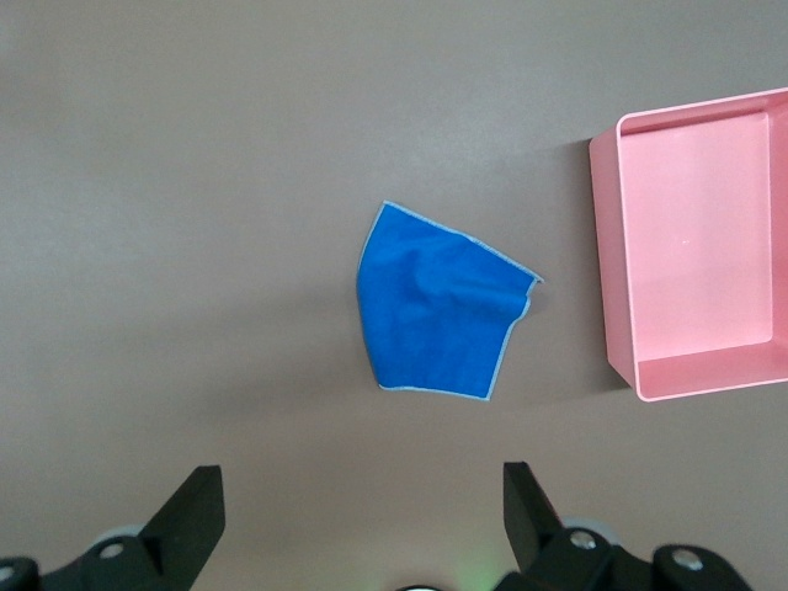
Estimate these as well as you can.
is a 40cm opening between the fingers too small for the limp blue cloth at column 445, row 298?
no
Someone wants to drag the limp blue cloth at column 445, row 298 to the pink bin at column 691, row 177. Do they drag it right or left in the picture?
right
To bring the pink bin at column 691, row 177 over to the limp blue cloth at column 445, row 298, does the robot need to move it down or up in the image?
down
